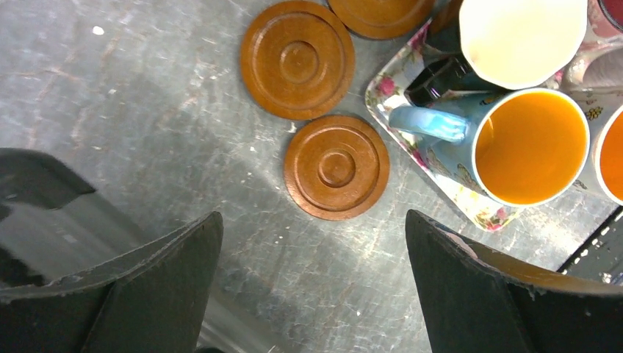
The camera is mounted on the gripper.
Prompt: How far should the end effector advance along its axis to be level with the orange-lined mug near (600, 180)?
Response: Roughly 0.058m.

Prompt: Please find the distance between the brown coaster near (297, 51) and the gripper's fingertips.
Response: Roughly 0.208m.

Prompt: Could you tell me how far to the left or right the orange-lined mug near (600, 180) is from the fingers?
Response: Right by 0.203m.

